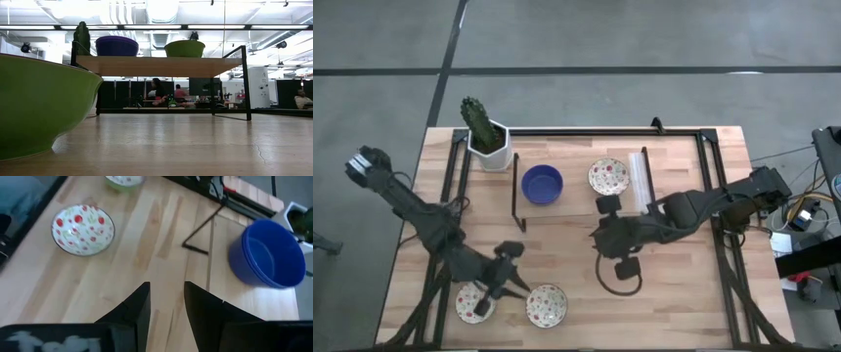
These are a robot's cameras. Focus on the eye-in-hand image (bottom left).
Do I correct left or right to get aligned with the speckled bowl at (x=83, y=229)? Left
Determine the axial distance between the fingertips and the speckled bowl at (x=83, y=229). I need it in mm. 277 millimeters
